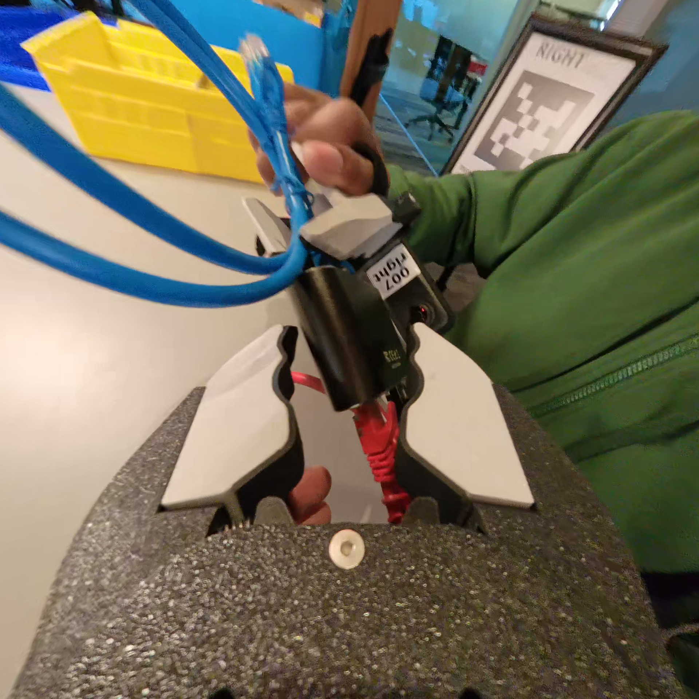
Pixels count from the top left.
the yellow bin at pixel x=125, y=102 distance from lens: 34.5cm.
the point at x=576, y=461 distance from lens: 26.0cm.
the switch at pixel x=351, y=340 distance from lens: 10.2cm.
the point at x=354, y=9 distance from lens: 75.4cm.
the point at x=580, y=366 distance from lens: 26.9cm.
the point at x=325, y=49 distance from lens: 67.5cm.
